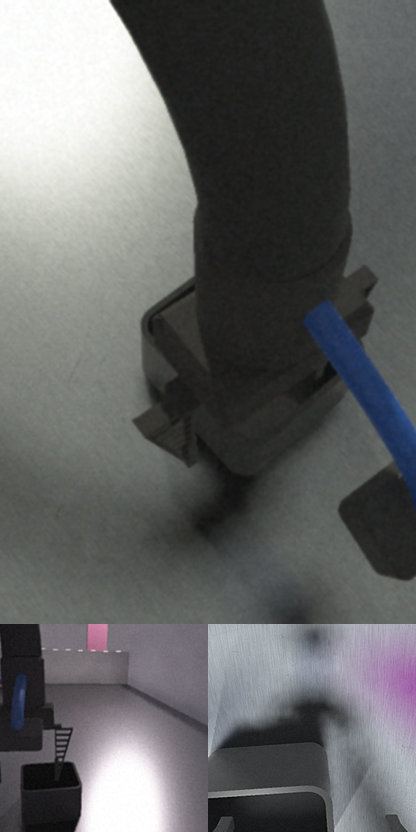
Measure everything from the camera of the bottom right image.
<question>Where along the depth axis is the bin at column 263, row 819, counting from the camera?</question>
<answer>21.5cm</answer>
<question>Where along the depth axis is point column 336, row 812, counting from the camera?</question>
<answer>21.5cm</answer>
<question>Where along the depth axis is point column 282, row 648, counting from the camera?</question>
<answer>16.2cm</answer>
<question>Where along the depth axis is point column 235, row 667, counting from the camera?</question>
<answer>16.7cm</answer>
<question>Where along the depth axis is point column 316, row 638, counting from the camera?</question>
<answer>15.9cm</answer>
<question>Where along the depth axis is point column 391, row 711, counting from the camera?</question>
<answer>17.8cm</answer>
